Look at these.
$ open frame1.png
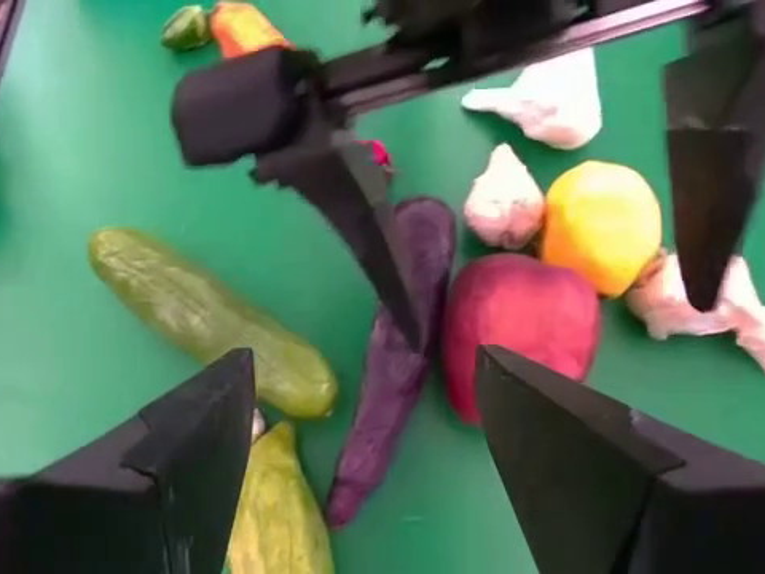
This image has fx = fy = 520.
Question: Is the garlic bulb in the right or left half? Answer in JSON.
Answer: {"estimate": "right"}

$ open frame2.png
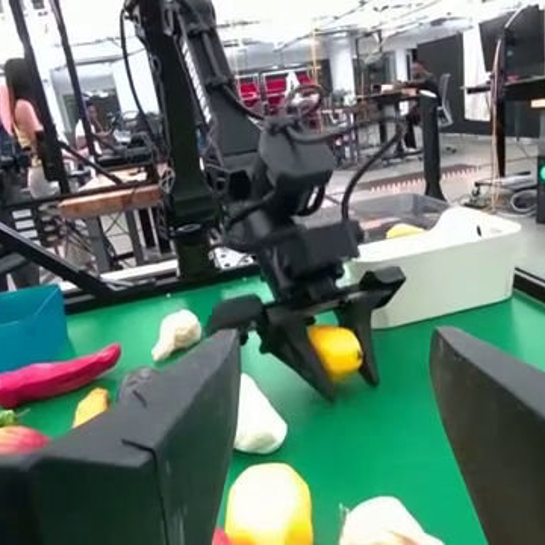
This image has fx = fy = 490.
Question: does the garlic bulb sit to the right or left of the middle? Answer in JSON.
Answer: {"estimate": "left"}

